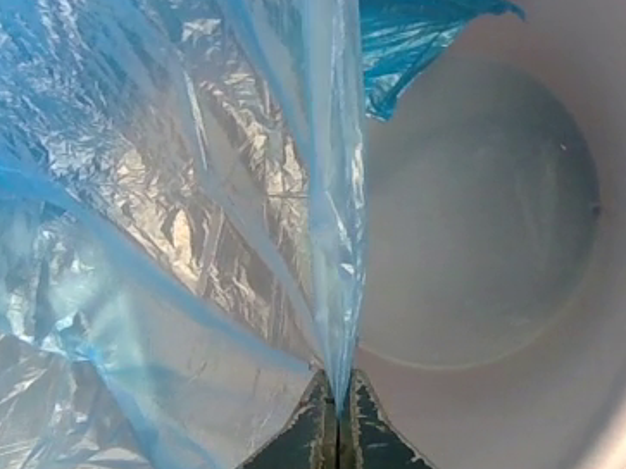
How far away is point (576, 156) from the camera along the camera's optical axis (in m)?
0.382

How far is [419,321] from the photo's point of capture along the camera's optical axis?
417 mm

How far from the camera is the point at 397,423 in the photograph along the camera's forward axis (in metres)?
0.421

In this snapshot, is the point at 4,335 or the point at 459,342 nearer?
the point at 4,335

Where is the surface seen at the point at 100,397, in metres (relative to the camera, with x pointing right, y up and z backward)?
(-0.065, -0.050, -0.208)

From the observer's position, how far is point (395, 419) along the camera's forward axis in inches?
16.60

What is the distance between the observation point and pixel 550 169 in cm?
38.7

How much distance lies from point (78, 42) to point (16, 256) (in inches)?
2.66

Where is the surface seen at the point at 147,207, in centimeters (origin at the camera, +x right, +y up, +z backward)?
(-5.1, 0.8, -21.4)

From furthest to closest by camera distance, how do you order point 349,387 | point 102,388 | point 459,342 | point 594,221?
point 459,342 → point 594,221 → point 102,388 → point 349,387

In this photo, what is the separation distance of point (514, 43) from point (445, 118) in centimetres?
5.7

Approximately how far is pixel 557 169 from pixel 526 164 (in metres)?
0.018

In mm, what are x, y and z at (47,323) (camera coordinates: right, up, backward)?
(-82, -28, -211)

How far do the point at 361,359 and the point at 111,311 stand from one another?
246mm

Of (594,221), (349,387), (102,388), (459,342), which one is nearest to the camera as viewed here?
(349,387)

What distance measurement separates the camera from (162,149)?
21.6 centimetres

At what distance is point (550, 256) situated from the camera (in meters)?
0.386

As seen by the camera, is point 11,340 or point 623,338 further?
point 11,340

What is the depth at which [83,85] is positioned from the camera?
0.216 metres

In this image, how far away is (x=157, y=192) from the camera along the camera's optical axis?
21.5 cm

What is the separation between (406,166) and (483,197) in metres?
0.052

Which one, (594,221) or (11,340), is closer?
(11,340)

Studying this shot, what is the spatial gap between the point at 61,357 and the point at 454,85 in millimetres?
288
